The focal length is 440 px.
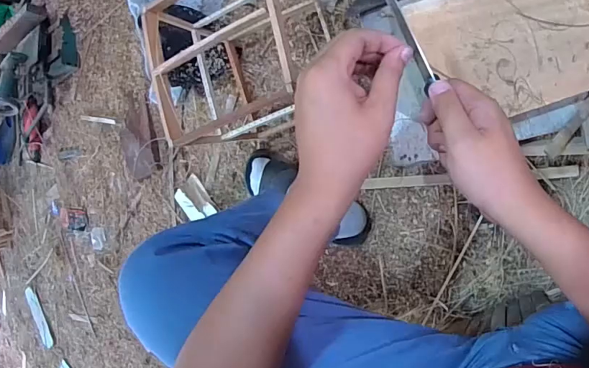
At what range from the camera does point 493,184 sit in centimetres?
30.3

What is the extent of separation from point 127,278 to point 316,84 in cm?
28.1

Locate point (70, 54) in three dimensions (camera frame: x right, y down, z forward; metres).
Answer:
(-0.683, -0.339, 1.132)

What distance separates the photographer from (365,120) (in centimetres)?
32.1

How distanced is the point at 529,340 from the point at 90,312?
130.4cm

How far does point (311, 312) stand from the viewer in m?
0.45

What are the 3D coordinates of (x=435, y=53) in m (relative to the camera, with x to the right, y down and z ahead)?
(0.180, -0.173, 0.542)

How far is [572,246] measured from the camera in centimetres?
28.4

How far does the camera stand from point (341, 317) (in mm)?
458

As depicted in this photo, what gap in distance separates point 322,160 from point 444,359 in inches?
10.89

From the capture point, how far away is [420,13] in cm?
54.0

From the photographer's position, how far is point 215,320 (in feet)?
1.15

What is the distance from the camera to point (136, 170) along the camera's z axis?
1.09 meters

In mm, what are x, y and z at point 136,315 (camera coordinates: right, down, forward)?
(-173, 132, 426)

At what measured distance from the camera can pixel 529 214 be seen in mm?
295
